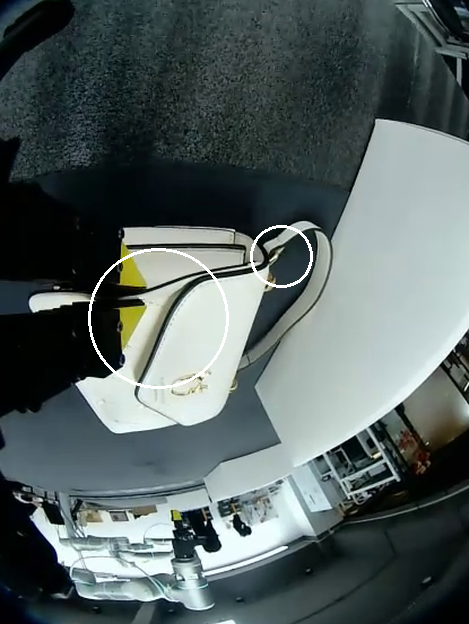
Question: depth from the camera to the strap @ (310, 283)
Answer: approx. 24.4 cm

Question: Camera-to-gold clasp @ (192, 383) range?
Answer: approx. 16.5 cm

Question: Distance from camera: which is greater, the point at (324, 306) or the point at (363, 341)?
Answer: the point at (324, 306)

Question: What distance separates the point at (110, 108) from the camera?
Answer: approx. 8.7 cm

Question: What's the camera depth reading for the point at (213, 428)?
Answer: approx. 45.7 cm

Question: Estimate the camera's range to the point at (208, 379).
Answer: approx. 17.1 cm

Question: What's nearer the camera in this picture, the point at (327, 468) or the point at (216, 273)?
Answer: the point at (216, 273)

